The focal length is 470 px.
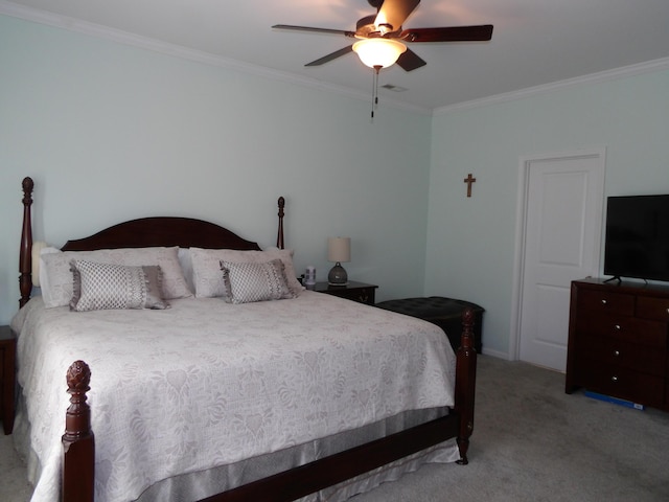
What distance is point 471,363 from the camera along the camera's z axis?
2635 millimetres

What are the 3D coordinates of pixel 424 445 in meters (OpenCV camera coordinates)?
(0.47, 1.01, 2.47)

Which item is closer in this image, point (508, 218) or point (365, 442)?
point (365, 442)

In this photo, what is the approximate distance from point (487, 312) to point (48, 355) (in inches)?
162

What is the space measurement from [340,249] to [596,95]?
2604 mm

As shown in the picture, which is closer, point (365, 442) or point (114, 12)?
point (365, 442)

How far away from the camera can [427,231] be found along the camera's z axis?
5.61 m

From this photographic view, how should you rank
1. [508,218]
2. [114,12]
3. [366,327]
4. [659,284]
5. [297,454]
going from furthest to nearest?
[508,218] > [659,284] > [114,12] > [366,327] > [297,454]

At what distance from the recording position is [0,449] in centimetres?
258

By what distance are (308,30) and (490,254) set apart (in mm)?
3237

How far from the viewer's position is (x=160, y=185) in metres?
3.73

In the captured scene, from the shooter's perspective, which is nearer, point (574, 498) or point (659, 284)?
point (574, 498)

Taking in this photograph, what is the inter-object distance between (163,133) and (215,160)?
0.47 m

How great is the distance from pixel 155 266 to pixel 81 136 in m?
1.11

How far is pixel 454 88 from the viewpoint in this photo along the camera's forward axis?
458 cm

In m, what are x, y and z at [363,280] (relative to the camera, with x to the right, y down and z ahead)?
(0.31, 0.32, 5.05)

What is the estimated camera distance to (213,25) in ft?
10.7

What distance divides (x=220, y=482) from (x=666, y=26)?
3.68m

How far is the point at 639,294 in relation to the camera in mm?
3441

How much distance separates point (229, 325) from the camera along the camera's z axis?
249 cm

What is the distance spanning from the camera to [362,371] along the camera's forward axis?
2.28m

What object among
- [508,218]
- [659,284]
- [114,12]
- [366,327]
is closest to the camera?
[366,327]

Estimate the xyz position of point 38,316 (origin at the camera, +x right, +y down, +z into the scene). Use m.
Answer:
(-1.66, 0.37, 2.66)
